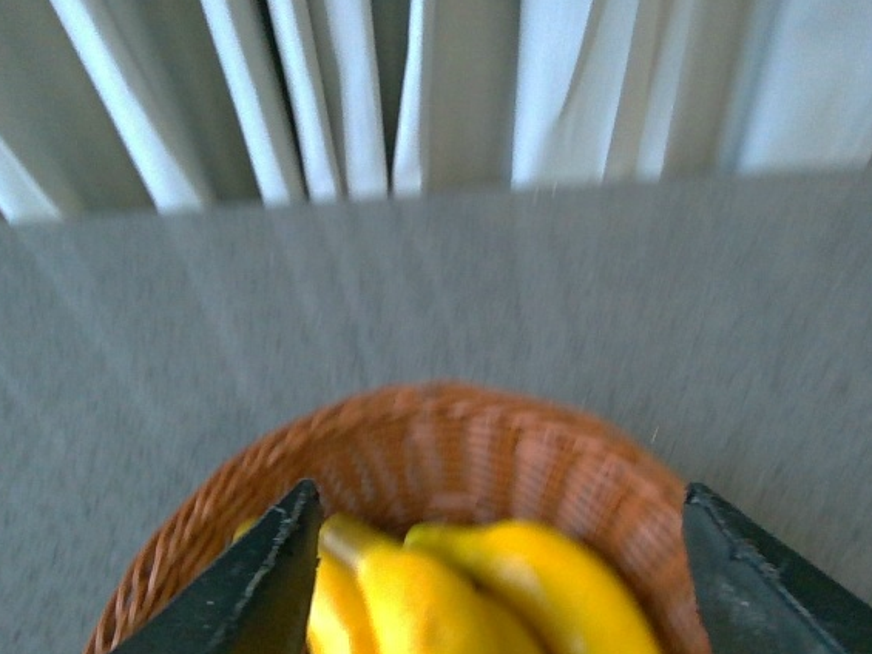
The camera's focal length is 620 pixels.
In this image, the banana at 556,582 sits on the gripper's right.
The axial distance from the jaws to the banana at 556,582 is 8.2 centimeters.
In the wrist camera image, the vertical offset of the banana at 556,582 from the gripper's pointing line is 11.7 centimeters down.
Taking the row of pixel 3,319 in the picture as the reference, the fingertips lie below it.
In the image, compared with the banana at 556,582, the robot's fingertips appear higher.
